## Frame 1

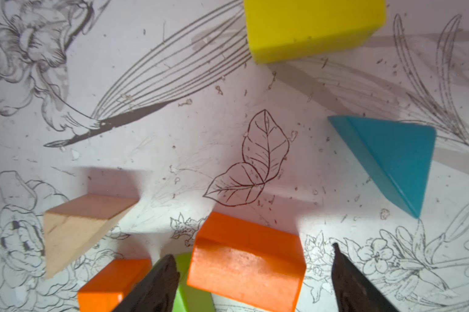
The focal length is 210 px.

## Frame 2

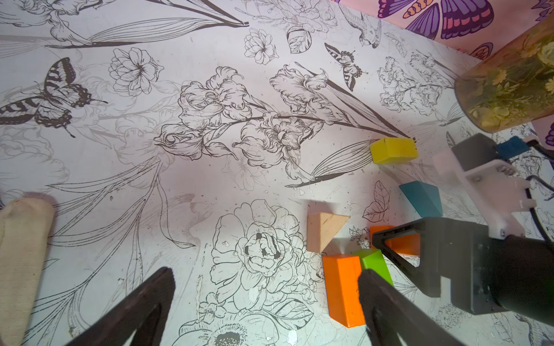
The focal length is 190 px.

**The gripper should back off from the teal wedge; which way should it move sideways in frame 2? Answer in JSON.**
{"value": "left"}

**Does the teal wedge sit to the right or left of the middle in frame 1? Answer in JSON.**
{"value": "right"}

